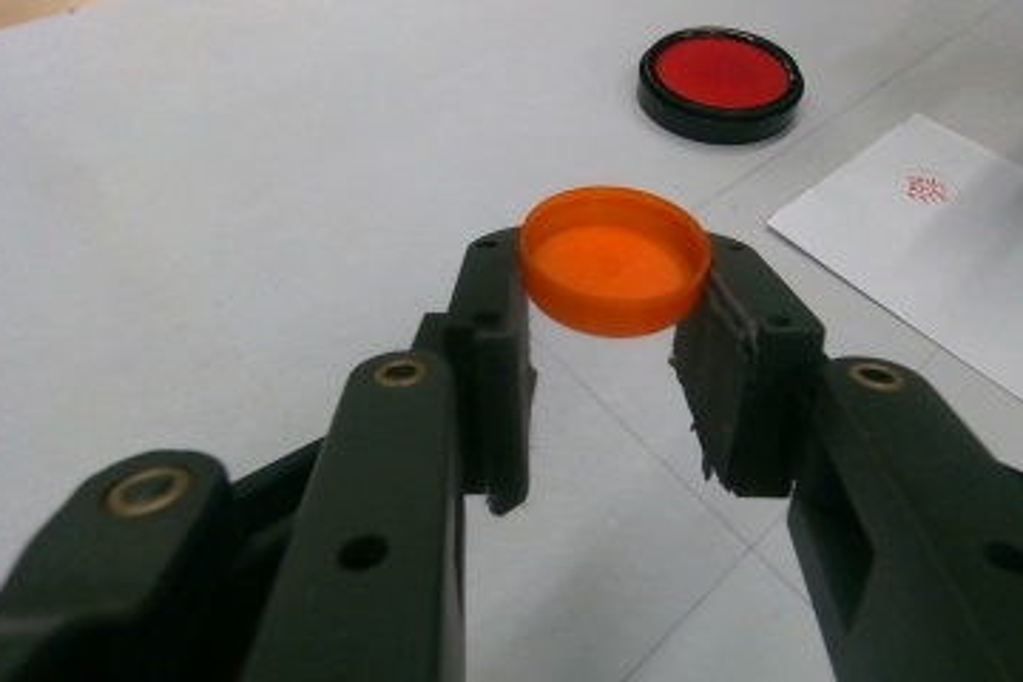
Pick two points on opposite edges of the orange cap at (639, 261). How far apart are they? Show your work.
Real span ≈ 2.5 cm
Edge pixels: (524, 261), (708, 261)
Apparent span = 708 - 524 = 184 px
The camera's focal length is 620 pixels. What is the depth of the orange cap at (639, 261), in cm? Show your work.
Distance from the camera = focal length × real span / apparent span = 620 × 2.5 / 184 = 8.4 cm
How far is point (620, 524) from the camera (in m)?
0.16
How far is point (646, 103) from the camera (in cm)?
25.6
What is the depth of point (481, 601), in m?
0.15
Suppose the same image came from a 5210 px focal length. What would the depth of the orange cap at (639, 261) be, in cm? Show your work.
Distance from the camera = focal length × real span / apparent span = 5210 × 2.5 / 184 = 70.8 cm
